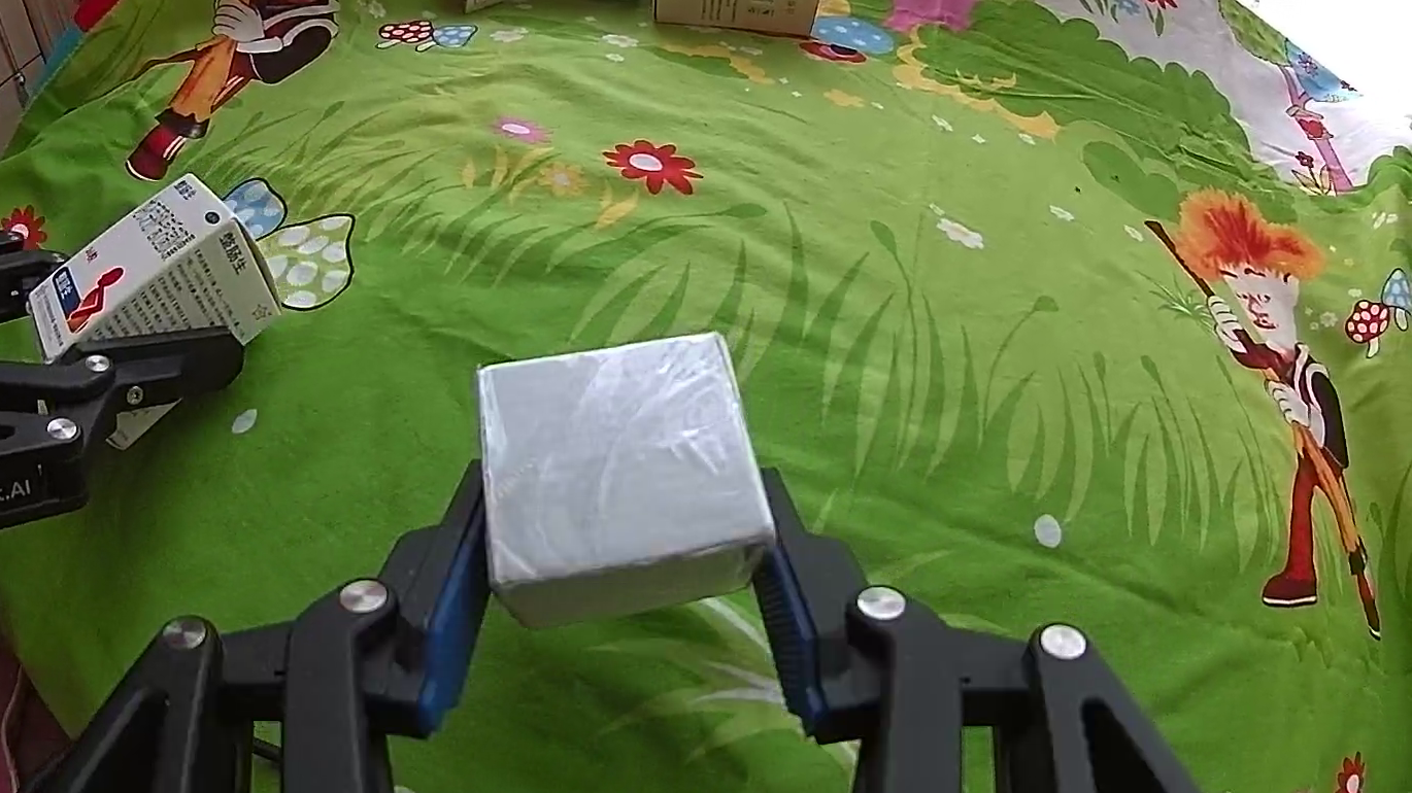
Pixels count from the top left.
Q: What width must the gripper clear to close on the plastic-wrapped white box near (625, 497), in cm?
A: 4.2 cm.
Q: i need the depth for the plastic-wrapped white box near (625, 497)
I need it in cm.
A: 9.2 cm.
